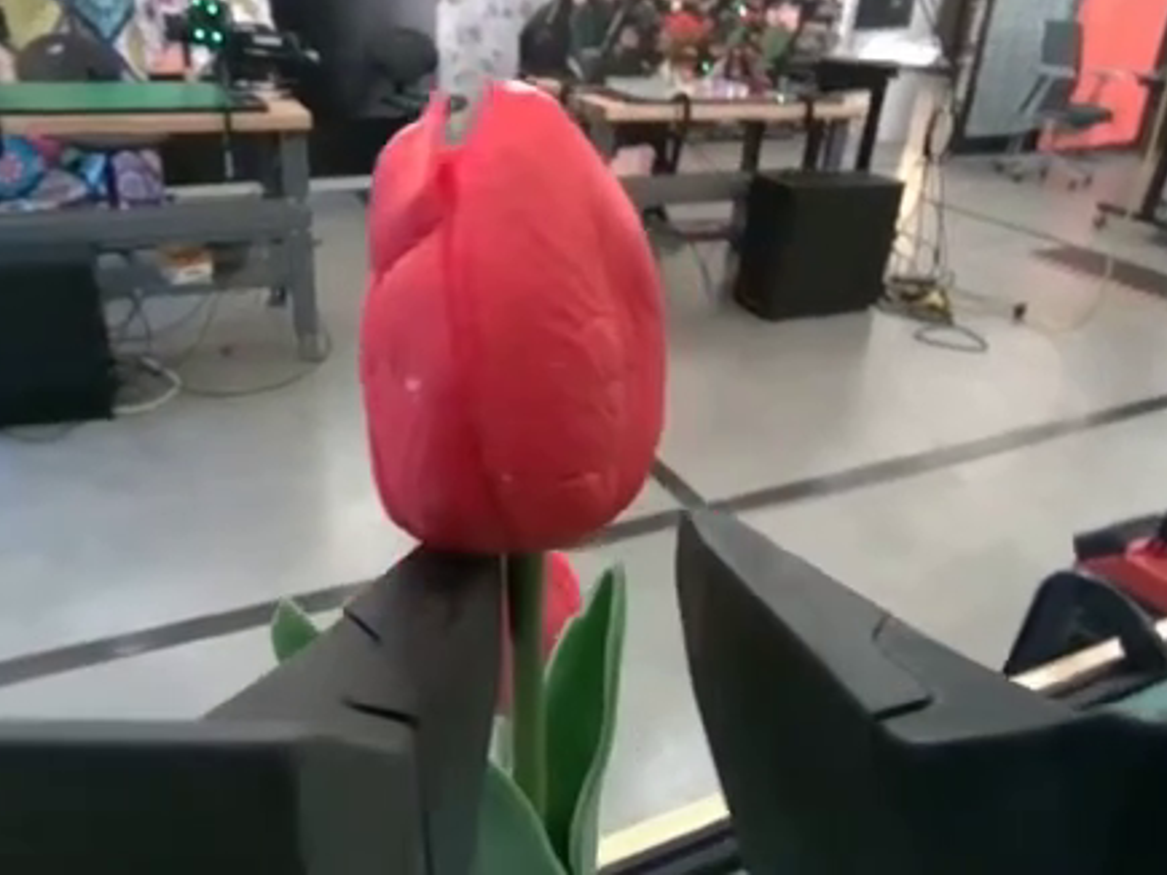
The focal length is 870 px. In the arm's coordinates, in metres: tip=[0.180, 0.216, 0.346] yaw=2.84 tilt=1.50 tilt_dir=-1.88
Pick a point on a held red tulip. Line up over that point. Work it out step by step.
Held red tulip: pixel (513, 326)
Spot straight below the gripper: (600, 550)
Gap right in the picture: about -0.012 m
Gap up in the picture: about -0.013 m, ignoring height (the point only appears above the landing spot because of the viewpoint)
Picture right, in the arm's axes = (cos(yaw), sin(yaw)) = (cos(2.84), sin(2.84)) = (-0.955, 0.297)
Picture up, in the arm's axes = (-sin(yaw), cos(yaw)) = (-0.297, -0.955)
Move = gap right * picture right + gap up * picture up = -0.012 * (-0.955, 0.297) + (-0.013) * (-0.297, -0.955) = (0.015, 0.009) m
Target = tip + move = (0.180, 0.216) + (0.015, 0.009) = (0.195, 0.225) m
Length of the move = sqrt(0.015^2 + 0.009^2) = 0.017 m
Lined up already (within 0.02 m)? 0.017 < 0.02, so yes
